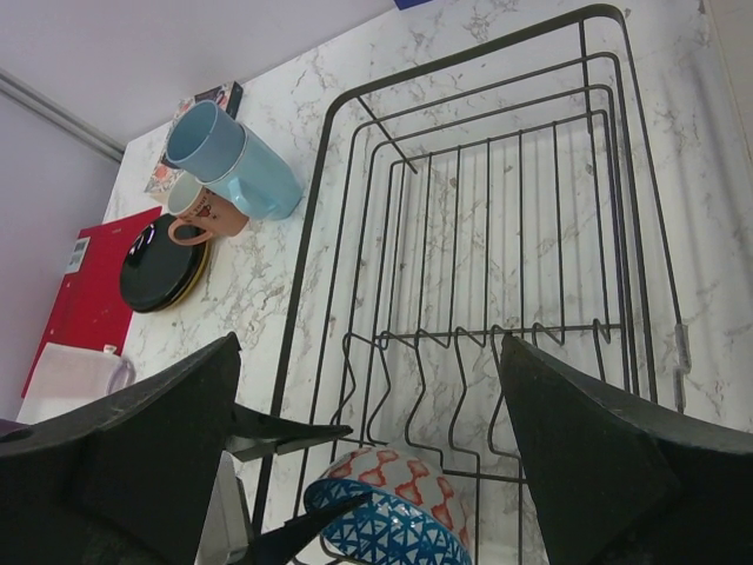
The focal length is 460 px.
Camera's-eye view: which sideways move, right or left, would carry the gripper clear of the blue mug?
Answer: right
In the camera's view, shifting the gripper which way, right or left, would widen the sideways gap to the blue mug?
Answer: right
